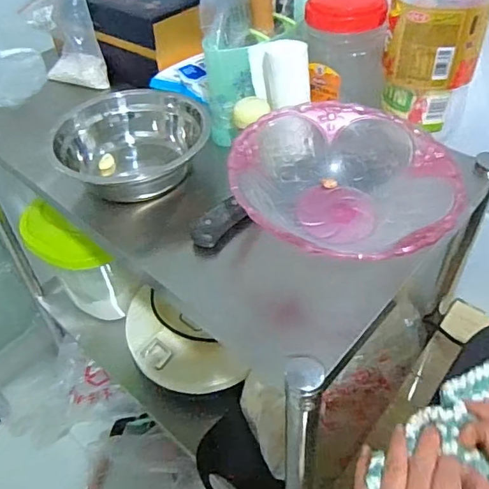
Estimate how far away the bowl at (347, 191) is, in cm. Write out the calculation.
Endpoints: (227, 160), (465, 198)
True size ≈ 25.8 cm
Size in pixels = sqrt((465 - 227)^2 + (198 - 160)^2) = 241 px
Focal length ≈ 490 px
Depth = focal length * true size / size in pixels = 490 * 25.8 / 241 = 52.5 cm
